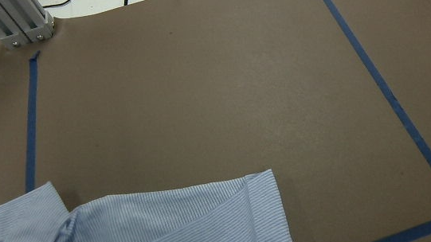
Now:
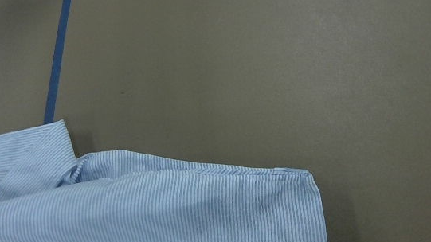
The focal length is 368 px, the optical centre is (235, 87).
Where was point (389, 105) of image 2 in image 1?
[319, 112]
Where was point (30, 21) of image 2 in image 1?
[0, 101]
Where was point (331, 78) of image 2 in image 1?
[270, 101]
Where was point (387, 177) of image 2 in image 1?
[329, 167]
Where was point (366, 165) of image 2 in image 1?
[311, 161]
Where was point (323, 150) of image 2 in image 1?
[275, 156]
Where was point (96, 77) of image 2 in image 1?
[71, 137]
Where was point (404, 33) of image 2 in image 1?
[319, 58]
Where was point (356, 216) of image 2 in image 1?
[312, 202]
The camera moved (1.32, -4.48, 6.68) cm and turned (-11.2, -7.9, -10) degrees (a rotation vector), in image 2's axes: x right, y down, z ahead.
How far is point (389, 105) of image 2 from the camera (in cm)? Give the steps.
Same point in image 1: (319, 112)
Lens distortion: small
Corrected for the turn = (319, 112) rotated by (11.2, 7.9, 10) degrees = (375, 59)
Parallax in y = 59 - 105 = -46 px
Pixels from centre = 59 - 87 = -28 px
Depth = (focal length · move down - pixels from centre · move ahead) / parallax = (368 · (-4.48) - (-28) · 6.68) / (-46) = (-1648.64 - (-187.04)) / (-46) = -1461.6 / (-46) = 31.8 cm
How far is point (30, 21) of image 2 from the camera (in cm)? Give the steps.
Same point in image 1: (0, 101)
Lens distortion: small
Corrected for the turn = (0, 101) rotated by (11.2, 7.9, 10) degrees = (69, -4)
Parallax in x = 69 - 30 = 39 px
Pixels from centre = 69 - 235 = -166 px
Depth = (focal length · move right - pixels from centre · move ahead) / parallax = (368 · 1.32 - (-166) · 6.68) / 39 = (485.76 - (-1108.88)) / 39 = 1594.64 / 39 = 40.9 cm
